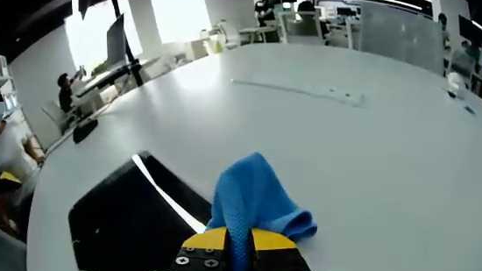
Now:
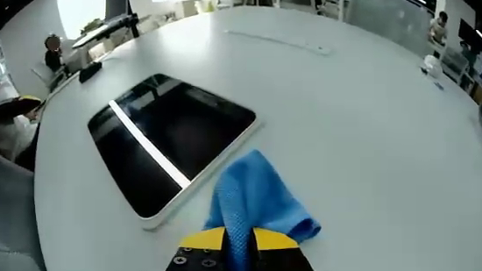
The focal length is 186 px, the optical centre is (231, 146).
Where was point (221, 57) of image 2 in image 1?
[226, 121]
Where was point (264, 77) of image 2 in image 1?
[284, 156]
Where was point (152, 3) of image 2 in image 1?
[161, 44]
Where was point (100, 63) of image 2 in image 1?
[96, 120]
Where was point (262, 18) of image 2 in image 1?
[271, 57]
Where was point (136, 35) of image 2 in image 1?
[139, 83]
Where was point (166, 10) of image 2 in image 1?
[176, 52]
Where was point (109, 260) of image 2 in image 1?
out of view
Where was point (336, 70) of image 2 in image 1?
[372, 126]
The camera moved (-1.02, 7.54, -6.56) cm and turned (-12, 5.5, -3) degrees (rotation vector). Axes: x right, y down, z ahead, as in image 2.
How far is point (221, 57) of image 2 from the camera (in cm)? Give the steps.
In image 1: (226, 121)
Lens distortion: too large to triangulate
Depth ≈ 32.5 cm
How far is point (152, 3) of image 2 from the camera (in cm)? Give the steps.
In image 1: (161, 44)
Lens distortion: too large to triangulate
Depth ≈ 326.4 cm
